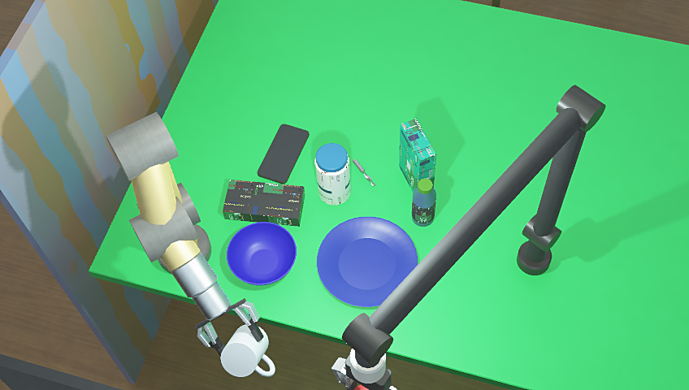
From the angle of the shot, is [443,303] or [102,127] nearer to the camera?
[443,303]

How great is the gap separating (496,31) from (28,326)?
62.69 inches

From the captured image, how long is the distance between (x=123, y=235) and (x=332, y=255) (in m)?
0.460

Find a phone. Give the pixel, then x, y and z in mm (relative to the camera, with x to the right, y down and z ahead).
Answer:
(283,153), at (-139, -93, 2117)

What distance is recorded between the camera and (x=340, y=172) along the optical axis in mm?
1942

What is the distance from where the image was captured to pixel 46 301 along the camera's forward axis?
9.177ft

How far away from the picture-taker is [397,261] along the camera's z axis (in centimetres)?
197.3

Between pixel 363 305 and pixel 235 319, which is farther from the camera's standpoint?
pixel 235 319

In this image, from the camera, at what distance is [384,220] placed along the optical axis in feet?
6.592

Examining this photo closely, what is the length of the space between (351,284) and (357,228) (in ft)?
0.425

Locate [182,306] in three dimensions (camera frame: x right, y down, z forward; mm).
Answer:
(-480, 331, 2773)

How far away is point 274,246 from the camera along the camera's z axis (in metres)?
2.001

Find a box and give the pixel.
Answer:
(416, 154)

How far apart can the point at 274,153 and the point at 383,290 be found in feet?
1.380

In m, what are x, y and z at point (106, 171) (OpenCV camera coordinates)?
(-0.547, -0.055, 2.147)

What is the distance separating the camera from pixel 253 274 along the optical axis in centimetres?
197.1

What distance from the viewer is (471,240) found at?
1426 mm

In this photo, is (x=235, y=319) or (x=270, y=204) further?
(x=235, y=319)

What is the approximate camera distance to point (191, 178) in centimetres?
210.3
